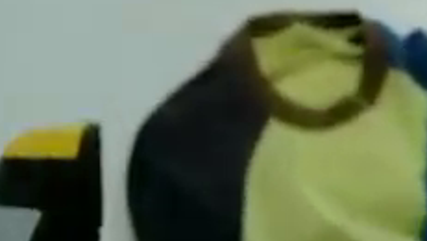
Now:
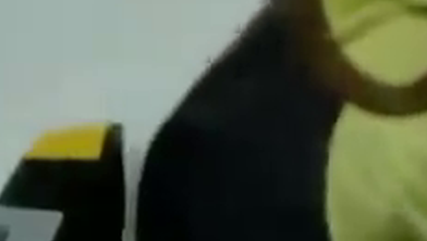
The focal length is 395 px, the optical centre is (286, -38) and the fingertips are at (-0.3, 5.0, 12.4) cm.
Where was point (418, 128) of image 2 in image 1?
[334, 142]
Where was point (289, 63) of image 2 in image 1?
[227, 96]
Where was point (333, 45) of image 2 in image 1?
[264, 82]
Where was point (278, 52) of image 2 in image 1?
[218, 88]
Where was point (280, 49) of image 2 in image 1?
[219, 86]
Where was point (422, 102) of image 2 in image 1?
[338, 122]
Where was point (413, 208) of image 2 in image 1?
[329, 205]
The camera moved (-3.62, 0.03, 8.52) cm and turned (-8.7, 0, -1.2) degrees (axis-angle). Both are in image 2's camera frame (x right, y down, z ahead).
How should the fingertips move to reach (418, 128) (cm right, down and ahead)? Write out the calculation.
In image 1: (334, 142)
Lens distortion: too large to triangulate
Depth by eye ~ 16.6 cm
Right of the camera ~ 6.2 cm
Down from the camera ~ 7.8 cm
Offset = (right, down, depth) - fingertips = (6.2, 7.8, 16.6) - (-0.3, 5.0, 12.4) = (6.5, 2.8, 4.2) cm
If I closed now, would that point be between the fingertips? no
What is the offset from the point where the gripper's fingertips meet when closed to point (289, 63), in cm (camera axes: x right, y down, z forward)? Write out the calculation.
In image 1: (227, 96)
Lens distortion: small
Without the rotation = (227, 96) rotated by (8.7, 0, 1.2) degrees = (227, 31)
Disparity in x = 227 - 289 = -62 px
Pixels from centre = 227 - 286 = -59 px
Depth = (focal length * move right - pixels from centre * move ahead) / disparity = (395 * (-3.62) - (-59) * 8.52) / (-62) = (-1429.9 - (-502.68)) / (-62) = -927.22 / (-62) = 15.0 cm
Right of the camera = (x - centre x) * depth / focal length = (289 - 286) * 15.0 / 395 = 0.1 cm
Down from the camera = (y - centre y) * depth / focal length = (63 - (-38)) * 15.0 / 395 = 3.8 cm
Offset = (right, down, depth) - fingertips = (0.1, 3.8, 15.0) - (-0.3, 5.0, 12.4) = (0.4, -1.2, 2.6) cm
If I closed now, would that point be between the fingertips? no
